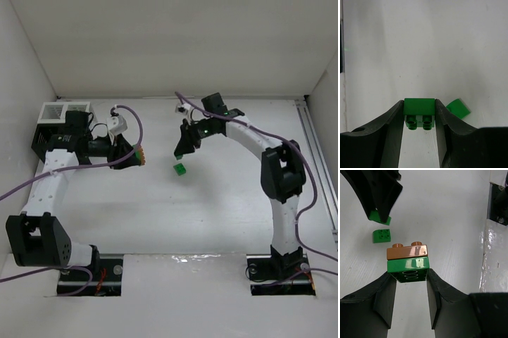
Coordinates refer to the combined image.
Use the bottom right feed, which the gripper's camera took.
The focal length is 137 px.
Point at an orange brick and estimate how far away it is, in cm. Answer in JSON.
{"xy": [407, 251], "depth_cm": 10.5}
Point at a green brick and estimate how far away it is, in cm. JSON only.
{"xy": [408, 269], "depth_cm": 10.2}
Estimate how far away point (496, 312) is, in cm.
3.1
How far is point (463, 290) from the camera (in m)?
0.394
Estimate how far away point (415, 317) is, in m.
0.342
